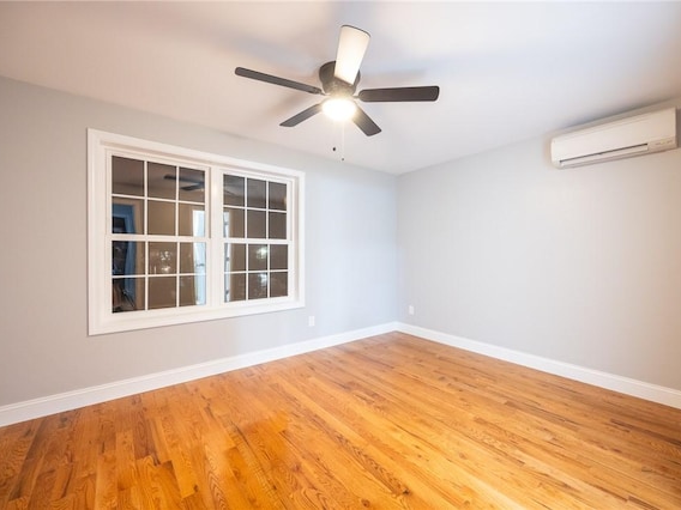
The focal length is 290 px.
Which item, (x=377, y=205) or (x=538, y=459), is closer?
(x=538, y=459)

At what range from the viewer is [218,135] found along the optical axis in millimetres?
3136

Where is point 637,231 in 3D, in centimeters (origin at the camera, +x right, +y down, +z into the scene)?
(263, -21, 243)

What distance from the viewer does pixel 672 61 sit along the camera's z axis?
6.00 feet

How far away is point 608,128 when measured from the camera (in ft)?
8.00

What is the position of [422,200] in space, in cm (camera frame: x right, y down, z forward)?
(126, -82, 432)

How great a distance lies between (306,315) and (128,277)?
189 cm

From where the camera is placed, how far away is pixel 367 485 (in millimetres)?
1580

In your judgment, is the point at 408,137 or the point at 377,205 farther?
the point at 377,205

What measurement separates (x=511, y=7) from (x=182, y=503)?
305 centimetres

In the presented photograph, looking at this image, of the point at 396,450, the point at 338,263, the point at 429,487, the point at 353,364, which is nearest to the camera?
the point at 429,487

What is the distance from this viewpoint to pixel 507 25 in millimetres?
1594

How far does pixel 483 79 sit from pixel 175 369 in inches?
144

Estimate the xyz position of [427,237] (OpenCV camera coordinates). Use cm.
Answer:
(131, -26, 425)

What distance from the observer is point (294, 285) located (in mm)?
3762

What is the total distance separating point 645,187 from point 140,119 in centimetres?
452

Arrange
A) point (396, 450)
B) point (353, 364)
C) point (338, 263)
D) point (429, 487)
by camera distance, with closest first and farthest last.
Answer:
point (429, 487) → point (396, 450) → point (353, 364) → point (338, 263)

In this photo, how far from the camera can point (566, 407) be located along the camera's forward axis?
7.55 ft

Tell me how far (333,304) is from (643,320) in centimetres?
316

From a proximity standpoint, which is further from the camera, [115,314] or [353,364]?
[353,364]

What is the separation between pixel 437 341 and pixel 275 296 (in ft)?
7.71

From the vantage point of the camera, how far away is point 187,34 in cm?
178

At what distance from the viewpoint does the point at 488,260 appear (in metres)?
3.52
